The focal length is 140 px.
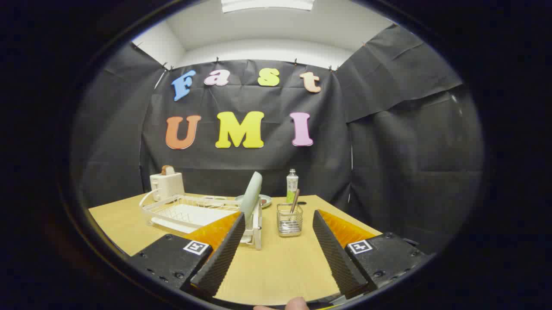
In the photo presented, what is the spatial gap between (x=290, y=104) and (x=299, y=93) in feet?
0.542

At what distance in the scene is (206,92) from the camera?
894 mm

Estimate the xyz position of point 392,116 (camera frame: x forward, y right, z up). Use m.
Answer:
(0.606, 0.702, 0.303)

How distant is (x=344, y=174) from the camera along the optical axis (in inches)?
41.63

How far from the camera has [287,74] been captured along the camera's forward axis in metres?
1.062

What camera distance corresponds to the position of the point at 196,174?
34.22 inches

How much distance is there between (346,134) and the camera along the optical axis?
1.085m

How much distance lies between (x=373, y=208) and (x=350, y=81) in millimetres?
1223

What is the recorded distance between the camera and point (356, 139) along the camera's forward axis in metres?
1.005

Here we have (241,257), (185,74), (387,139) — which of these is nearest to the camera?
(241,257)

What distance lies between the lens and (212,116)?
910 millimetres

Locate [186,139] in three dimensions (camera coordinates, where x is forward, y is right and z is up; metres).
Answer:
(0.859, -0.704, 0.164)

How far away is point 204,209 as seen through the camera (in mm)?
485

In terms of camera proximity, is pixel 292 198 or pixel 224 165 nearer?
pixel 292 198

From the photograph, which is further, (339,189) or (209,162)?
(339,189)

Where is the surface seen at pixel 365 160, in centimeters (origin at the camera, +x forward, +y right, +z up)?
(90.0, 63.9, -2.1)

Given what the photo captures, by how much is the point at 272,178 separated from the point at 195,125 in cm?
74.0

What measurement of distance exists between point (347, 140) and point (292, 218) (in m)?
0.973

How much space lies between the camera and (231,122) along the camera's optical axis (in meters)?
0.942

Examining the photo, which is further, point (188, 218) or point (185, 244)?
point (188, 218)

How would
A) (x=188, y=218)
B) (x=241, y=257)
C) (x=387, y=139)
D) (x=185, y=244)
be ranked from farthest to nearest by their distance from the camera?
(x=387, y=139) > (x=188, y=218) > (x=241, y=257) > (x=185, y=244)

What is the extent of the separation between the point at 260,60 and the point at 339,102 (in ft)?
2.973

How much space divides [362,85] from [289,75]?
0.662m
